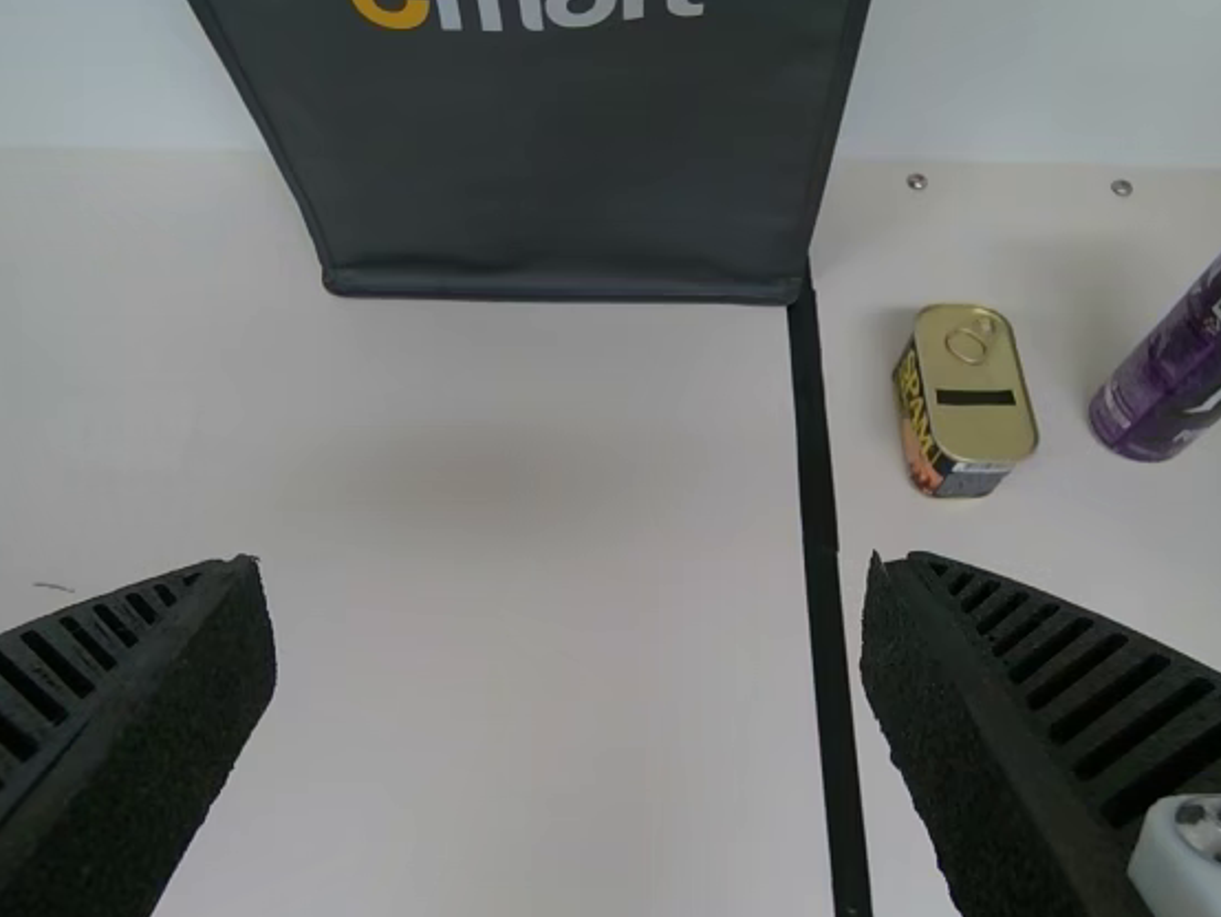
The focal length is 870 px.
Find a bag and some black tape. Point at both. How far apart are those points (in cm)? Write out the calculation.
Bag: at (563, 162), depth ≈ 45.5 cm
Black tape: at (823, 549), depth ≈ 47.6 cm
Offset across the image ≈ 24.9 cm
Depth offset = 47.6 - 45.5 = 2.1 cm
Distance = sqrt(offset across the image^2 + depth offset^2) = sqrt(24.9^2 + 2.1^2) = 25.0 cm
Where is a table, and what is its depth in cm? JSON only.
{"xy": [543, 768], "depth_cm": 42.5}
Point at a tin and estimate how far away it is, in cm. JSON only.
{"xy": [964, 404], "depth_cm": 46.2}
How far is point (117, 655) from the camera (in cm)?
8.9
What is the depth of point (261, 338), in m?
0.53
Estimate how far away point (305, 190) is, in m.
0.48
